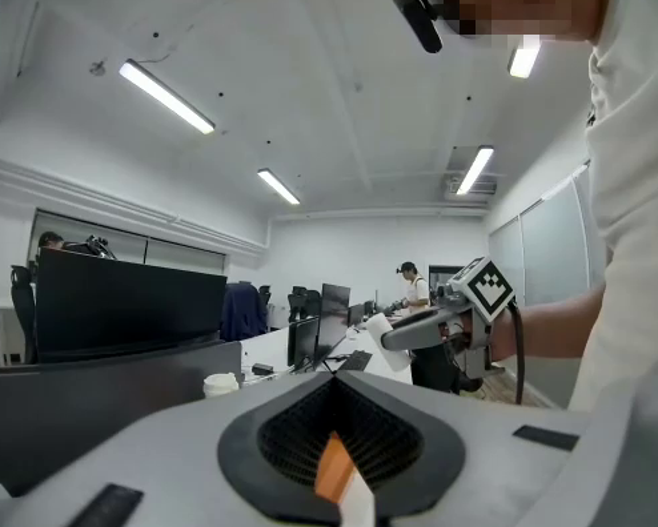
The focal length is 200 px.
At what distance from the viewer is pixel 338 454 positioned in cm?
37.5

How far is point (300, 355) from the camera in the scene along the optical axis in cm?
102.7

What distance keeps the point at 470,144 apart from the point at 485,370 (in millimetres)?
3977

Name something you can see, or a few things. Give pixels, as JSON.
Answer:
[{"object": "box", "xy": [334, 467]}]

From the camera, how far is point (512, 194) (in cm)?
243.9

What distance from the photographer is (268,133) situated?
2.81 metres

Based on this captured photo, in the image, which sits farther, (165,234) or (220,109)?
(165,234)

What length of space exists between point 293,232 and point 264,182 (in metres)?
1.37

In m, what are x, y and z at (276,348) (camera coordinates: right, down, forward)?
(-0.377, 0.603, 1.343)

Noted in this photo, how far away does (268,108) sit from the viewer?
2.31 metres

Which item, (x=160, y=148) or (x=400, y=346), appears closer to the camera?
(x=400, y=346)

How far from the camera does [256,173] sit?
12.708 ft

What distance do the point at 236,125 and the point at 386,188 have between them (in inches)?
128.02

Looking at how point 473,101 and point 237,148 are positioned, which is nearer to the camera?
point 473,101

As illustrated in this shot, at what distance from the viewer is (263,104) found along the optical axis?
2.23 metres

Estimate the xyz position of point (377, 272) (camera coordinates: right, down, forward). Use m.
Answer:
(1.035, 0.184, 4.197)

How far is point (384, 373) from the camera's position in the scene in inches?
39.32

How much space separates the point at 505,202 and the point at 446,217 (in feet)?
4.30
